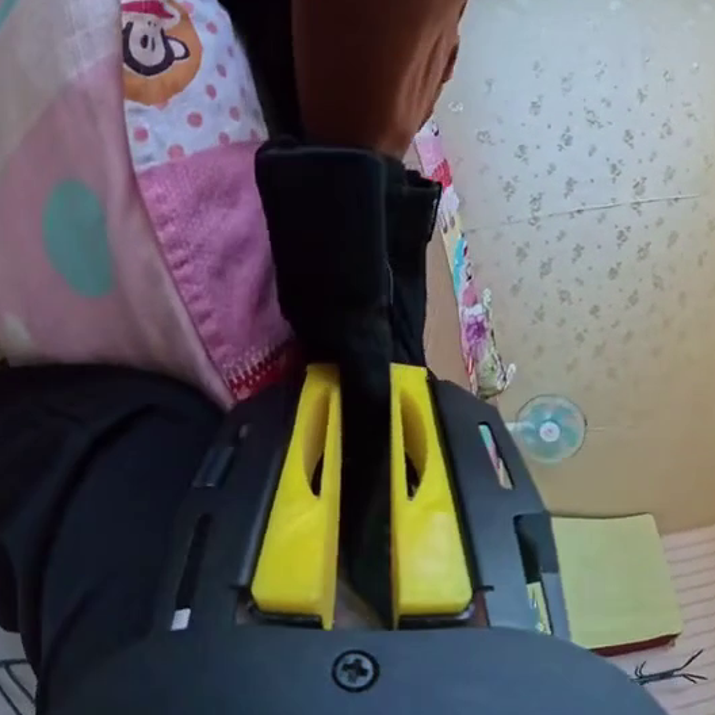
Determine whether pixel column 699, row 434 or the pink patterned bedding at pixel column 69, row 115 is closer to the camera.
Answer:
pink patterned bedding at pixel column 69, row 115
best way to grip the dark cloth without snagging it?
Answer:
Pinch a fold gently, lift slowly
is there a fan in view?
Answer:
Yes, by the wall
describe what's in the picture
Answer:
A gripper with yellow fingers holds black fabric beside pink patterned cloth, with a patterned wall and a small fan in the background.
